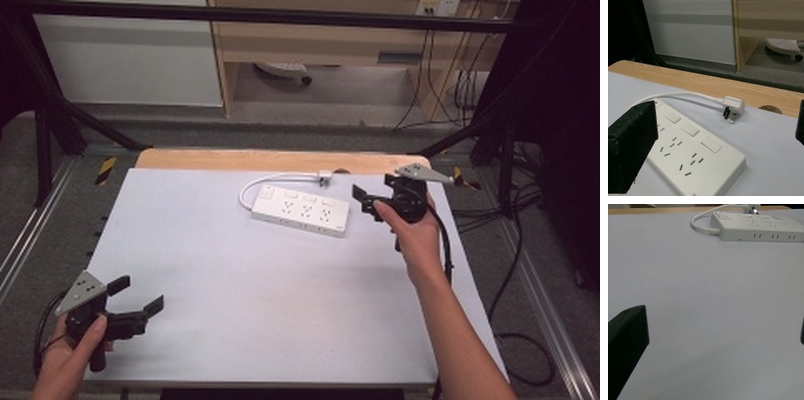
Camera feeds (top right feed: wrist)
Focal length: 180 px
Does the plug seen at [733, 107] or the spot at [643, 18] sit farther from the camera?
the spot at [643, 18]
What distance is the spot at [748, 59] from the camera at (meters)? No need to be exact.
1.78 m
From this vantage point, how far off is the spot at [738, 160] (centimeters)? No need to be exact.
22 cm
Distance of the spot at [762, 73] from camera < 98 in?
yep
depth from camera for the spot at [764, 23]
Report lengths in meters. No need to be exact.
1.29 m
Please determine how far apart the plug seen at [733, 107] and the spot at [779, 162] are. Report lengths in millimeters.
107 mm
